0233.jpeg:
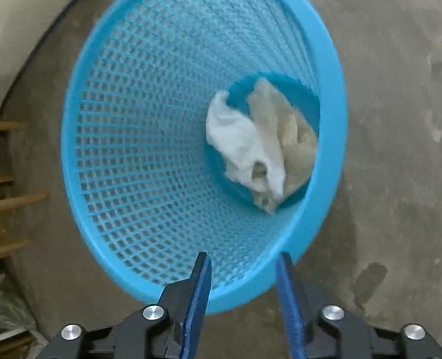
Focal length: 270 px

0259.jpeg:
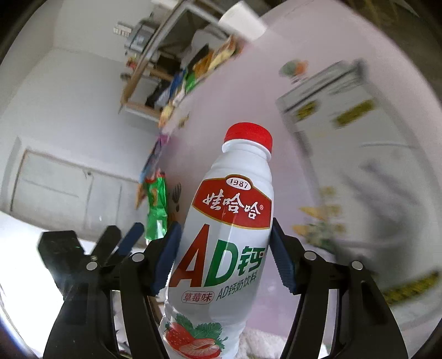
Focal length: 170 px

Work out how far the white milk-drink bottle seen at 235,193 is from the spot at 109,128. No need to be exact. 216cm
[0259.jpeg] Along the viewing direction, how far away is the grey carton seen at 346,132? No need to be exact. 10cm
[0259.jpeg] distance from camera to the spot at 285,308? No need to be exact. 10cm
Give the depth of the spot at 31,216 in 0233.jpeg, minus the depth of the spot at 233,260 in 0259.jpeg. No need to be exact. 66cm
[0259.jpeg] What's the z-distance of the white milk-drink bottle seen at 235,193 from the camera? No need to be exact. 9cm
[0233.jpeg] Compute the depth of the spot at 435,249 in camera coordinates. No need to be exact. 21cm
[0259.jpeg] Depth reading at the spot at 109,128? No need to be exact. 162cm
